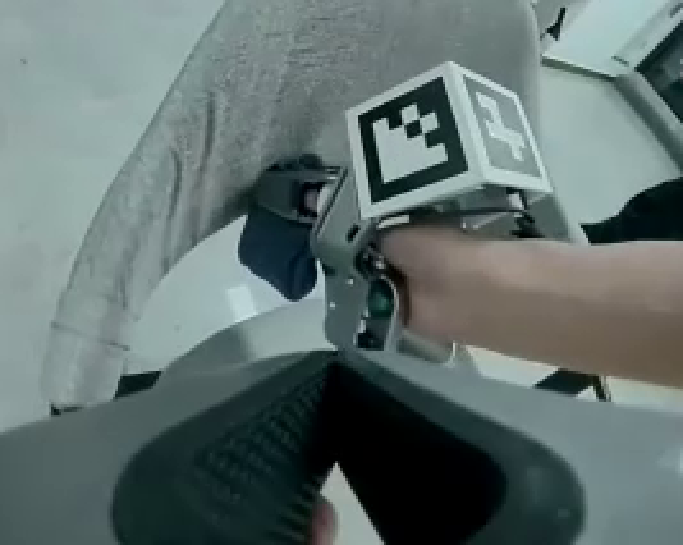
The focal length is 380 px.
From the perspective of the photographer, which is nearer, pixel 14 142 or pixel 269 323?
pixel 269 323

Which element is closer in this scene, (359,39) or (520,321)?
(520,321)

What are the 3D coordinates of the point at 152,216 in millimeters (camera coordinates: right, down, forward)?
(-100, -26, 192)

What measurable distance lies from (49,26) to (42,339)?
0.935 metres

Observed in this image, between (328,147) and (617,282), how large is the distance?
0.240m

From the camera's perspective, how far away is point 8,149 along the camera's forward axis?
2.300ft

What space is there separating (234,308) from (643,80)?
5.313 meters

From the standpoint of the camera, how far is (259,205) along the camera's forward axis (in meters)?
0.289

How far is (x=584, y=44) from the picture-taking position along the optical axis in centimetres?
258.1

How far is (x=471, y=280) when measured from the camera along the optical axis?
197mm

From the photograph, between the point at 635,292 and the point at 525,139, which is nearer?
the point at 635,292

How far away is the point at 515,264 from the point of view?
0.617ft

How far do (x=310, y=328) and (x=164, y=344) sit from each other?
1.477 feet

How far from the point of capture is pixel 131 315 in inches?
8.09

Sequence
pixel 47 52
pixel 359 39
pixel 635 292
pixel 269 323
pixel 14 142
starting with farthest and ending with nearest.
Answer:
pixel 47 52 → pixel 14 142 → pixel 269 323 → pixel 359 39 → pixel 635 292

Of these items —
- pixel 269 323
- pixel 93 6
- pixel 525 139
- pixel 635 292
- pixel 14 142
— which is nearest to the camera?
pixel 635 292

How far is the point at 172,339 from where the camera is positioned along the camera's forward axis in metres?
0.760

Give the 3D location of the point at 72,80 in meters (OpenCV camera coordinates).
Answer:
(-0.742, -0.484, 0.831)

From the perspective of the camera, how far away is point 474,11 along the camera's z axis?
24.9 centimetres

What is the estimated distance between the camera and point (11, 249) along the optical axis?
2.150ft

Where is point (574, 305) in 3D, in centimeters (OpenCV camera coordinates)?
(11.0, 2.0, 17.5)

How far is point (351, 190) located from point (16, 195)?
870 millimetres

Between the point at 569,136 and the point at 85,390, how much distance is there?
2.726 meters
